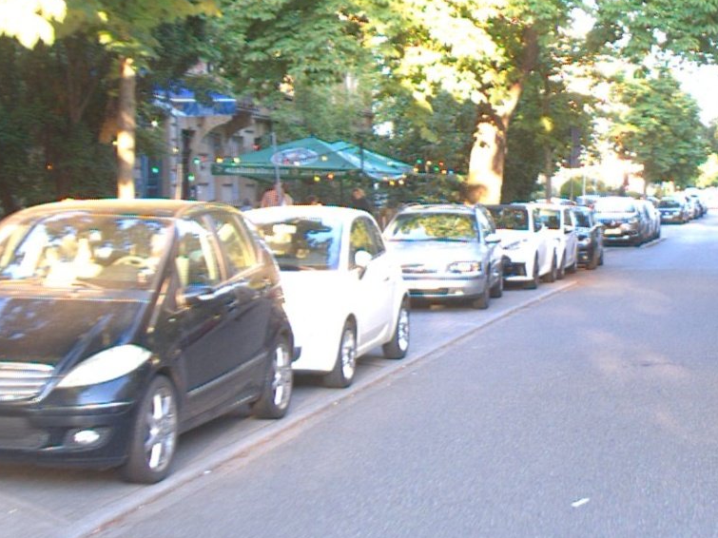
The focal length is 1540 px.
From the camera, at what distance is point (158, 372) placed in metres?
9.11

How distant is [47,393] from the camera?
28.6 ft

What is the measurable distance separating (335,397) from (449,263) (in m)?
9.33

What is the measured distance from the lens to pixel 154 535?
7666 mm

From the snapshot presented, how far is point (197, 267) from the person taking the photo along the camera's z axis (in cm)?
1014

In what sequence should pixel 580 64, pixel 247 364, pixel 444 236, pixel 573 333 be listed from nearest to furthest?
pixel 247 364 < pixel 573 333 < pixel 444 236 < pixel 580 64

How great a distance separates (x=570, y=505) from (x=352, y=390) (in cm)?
496

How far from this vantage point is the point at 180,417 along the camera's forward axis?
9278mm

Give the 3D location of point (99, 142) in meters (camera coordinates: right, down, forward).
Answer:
(-3.58, -1.67, 21.25)

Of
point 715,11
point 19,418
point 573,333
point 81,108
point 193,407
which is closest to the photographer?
point 19,418

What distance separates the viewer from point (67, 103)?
2078cm

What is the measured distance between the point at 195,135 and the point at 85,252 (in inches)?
1383

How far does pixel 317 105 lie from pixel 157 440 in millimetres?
41598

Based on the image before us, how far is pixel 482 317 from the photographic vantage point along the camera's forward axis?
19552 millimetres

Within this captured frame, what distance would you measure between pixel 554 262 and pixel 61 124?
11957mm

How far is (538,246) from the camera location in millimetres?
27657

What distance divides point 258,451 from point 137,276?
4.52 ft

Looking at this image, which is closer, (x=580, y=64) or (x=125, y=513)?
(x=125, y=513)

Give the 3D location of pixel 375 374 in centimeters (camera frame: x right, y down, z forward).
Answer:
(15, 91, 1382)

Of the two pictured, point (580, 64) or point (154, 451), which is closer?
point (154, 451)

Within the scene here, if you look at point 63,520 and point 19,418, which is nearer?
point 63,520

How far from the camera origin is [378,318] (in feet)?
47.3

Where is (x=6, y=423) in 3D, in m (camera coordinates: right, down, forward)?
(-1.98, 0.83, 8.76)
